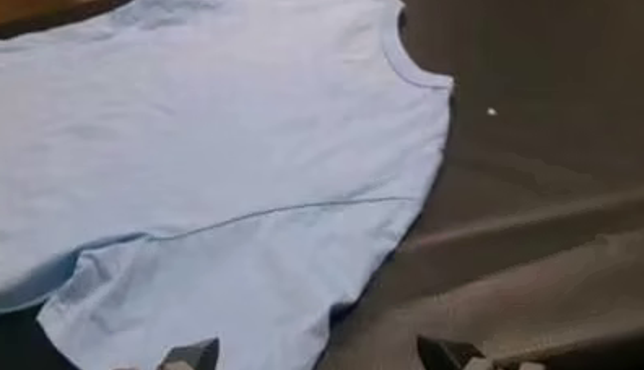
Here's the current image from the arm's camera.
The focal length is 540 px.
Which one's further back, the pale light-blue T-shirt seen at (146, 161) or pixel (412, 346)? Of the pale light-blue T-shirt seen at (146, 161) and pixel (412, 346), the more distant from the viewpoint is the pale light-blue T-shirt seen at (146, 161).
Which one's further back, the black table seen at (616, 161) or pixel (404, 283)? Of the black table seen at (616, 161) and pixel (404, 283), the more distant from the viewpoint is the black table seen at (616, 161).
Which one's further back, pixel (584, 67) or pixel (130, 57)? Of pixel (584, 67) and pixel (130, 57), the more distant from the viewpoint is pixel (130, 57).
